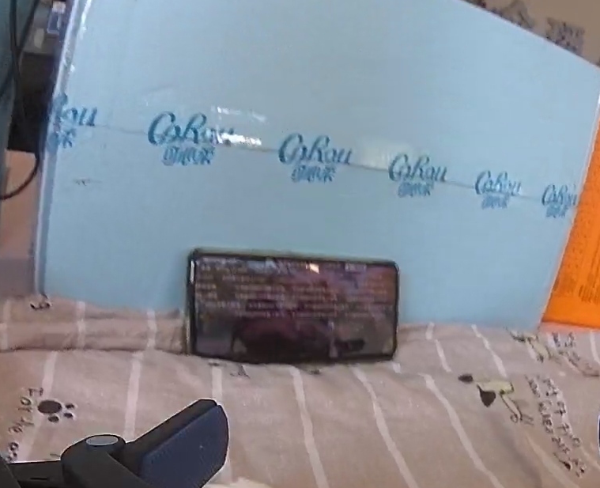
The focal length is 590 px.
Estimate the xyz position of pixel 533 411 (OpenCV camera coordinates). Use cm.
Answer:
(14.8, 10.9, 34.9)

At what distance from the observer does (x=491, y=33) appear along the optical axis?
42.5 cm

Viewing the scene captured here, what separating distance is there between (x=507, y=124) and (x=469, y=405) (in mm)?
241

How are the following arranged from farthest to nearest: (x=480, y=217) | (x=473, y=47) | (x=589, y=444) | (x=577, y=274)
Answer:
(x=577, y=274), (x=480, y=217), (x=473, y=47), (x=589, y=444)

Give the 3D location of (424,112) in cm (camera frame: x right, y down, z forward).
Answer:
(9.0, -9.7, 42.1)

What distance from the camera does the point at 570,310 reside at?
622 millimetres

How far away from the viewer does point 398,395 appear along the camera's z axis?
13.62 inches

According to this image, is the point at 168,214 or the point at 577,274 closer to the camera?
the point at 168,214

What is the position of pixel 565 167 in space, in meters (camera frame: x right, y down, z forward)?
(0.245, -0.074, 0.507)

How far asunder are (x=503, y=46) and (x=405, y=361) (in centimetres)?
26.2

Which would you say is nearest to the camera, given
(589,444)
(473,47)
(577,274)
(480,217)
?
(589,444)

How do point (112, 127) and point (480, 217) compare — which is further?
point (480, 217)

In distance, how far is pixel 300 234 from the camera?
0.405 metres

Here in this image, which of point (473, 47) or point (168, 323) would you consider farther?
point (473, 47)

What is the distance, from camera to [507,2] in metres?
4.132

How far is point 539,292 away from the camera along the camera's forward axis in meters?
0.542

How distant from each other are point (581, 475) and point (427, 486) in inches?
3.79

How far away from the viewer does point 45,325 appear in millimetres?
309

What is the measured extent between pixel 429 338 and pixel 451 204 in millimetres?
111

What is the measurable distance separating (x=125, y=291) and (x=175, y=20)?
6.57 inches

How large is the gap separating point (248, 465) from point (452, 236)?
274 mm

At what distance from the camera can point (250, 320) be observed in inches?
14.97

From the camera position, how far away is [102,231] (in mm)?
347
